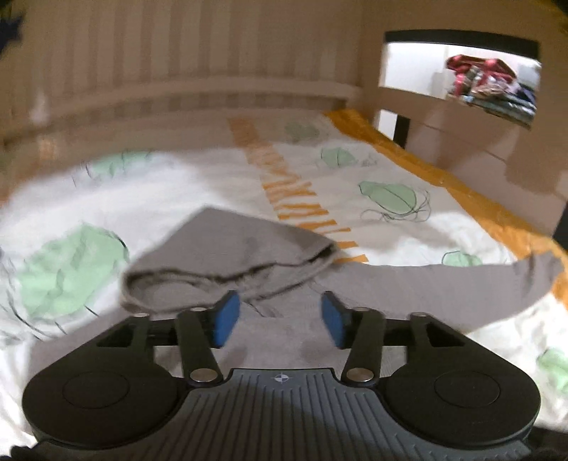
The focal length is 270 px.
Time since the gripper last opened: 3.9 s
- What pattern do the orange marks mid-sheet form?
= Stripes
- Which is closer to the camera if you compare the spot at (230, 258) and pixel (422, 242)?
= spot at (230, 258)
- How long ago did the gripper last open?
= The gripper last opened 3.9 s ago.
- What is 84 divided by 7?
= It's 12
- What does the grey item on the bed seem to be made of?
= It seems to be made of soft fabric.
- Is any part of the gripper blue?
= Yes, the fingertips are.
